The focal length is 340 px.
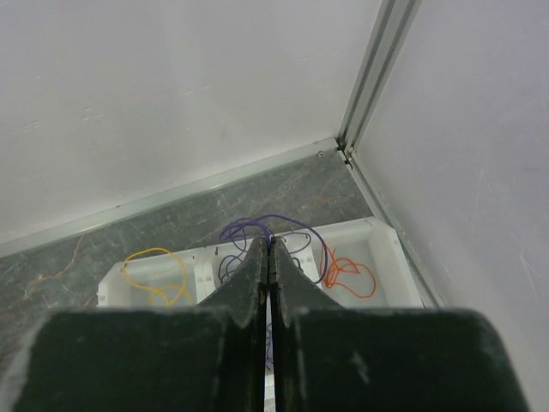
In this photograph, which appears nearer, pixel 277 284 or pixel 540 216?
pixel 277 284

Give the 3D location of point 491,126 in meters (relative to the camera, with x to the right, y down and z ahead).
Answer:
(0.216, -0.079, 0.329)

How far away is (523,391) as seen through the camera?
15.74 inches

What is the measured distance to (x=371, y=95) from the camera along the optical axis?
48.4 cm

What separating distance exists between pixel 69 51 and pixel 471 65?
0.378 m

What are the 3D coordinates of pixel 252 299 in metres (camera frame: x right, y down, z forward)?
(-0.005, 0.023, 0.084)

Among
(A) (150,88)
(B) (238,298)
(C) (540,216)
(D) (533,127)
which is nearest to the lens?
(B) (238,298)

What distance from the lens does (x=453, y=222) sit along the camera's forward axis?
426mm

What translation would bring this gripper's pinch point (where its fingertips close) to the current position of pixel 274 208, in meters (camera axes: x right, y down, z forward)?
(0.005, -0.016, 0.367)

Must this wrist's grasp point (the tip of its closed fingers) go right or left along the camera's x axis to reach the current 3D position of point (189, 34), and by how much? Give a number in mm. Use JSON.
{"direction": "left", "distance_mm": 80}

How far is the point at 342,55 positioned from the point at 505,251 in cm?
30.0

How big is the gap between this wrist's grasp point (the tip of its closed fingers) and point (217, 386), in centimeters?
11.6

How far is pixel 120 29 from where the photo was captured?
0.296 m

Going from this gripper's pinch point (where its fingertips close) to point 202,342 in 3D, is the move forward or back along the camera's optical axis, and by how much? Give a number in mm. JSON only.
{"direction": "back", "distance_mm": 117}

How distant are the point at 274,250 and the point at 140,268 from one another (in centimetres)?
34.7

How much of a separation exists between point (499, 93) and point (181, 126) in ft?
1.146

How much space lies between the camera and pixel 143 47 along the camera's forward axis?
1.044ft

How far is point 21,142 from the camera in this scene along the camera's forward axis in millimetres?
356

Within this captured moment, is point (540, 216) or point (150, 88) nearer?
point (540, 216)

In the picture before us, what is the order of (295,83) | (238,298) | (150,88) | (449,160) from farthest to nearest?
1. (295,83)
2. (449,160)
3. (150,88)
4. (238,298)

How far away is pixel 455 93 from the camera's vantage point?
35.5 cm

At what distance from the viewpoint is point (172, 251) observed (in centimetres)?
48.2

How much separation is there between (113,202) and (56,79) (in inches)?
9.15

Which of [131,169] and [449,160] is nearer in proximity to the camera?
[449,160]

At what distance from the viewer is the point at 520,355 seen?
38.8 cm

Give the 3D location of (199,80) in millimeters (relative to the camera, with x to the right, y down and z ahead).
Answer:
(-83, -142, 376)

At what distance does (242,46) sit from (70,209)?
0.344 metres
